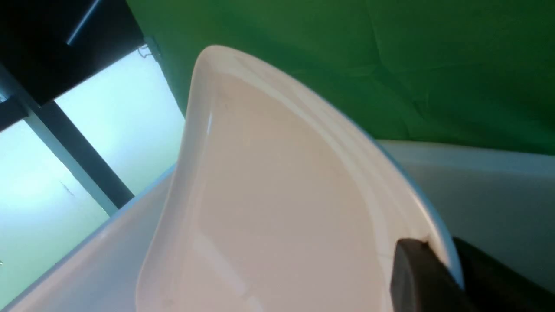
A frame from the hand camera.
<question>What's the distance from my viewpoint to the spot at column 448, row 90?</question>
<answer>28.6 centimeters.</answer>
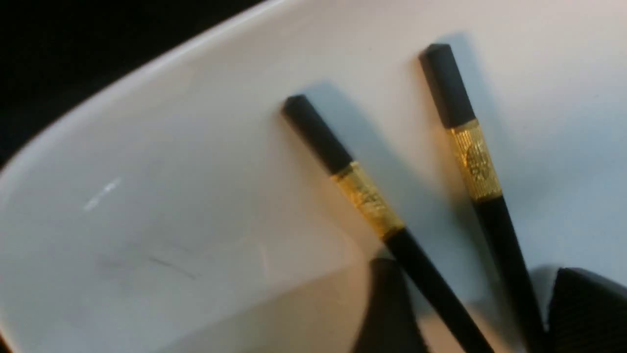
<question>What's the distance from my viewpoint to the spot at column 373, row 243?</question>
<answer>10.4 centimeters.</answer>
